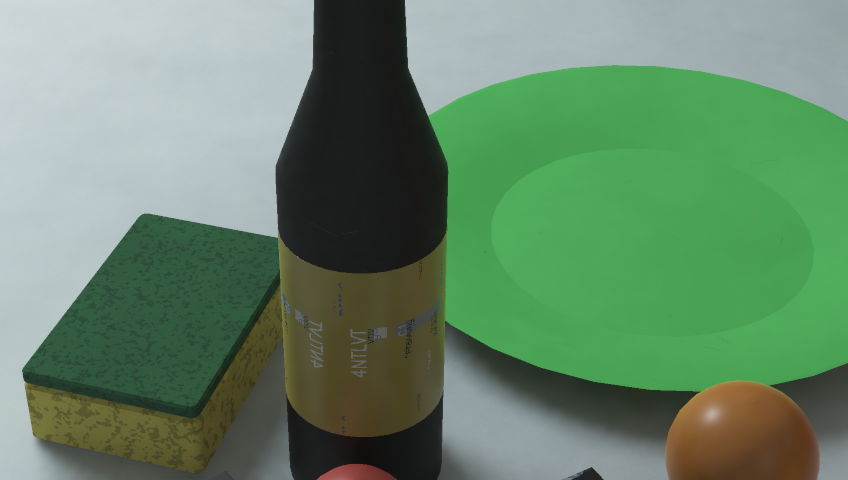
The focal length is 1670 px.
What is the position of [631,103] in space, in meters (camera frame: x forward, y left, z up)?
(0.856, -0.107, 0.070)

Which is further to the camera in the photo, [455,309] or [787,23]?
[787,23]

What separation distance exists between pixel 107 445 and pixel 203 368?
0.163 ft

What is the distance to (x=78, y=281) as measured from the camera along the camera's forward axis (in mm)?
751

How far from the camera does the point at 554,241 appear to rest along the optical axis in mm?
773

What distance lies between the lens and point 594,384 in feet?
2.288

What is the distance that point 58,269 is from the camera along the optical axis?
0.758 metres

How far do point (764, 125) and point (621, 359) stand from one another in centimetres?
20.4

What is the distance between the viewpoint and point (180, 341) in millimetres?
661

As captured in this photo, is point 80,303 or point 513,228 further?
point 513,228

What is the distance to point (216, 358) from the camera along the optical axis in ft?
2.143

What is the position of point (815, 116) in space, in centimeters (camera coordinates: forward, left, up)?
(83.6, -19.6, 6.2)

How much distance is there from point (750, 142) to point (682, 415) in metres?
0.254

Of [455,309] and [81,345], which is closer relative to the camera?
[81,345]

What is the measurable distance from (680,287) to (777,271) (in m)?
0.047

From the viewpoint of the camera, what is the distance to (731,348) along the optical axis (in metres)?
0.703

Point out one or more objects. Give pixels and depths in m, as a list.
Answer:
- plate (648, 226): 0.784 m

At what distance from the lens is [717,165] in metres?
0.827
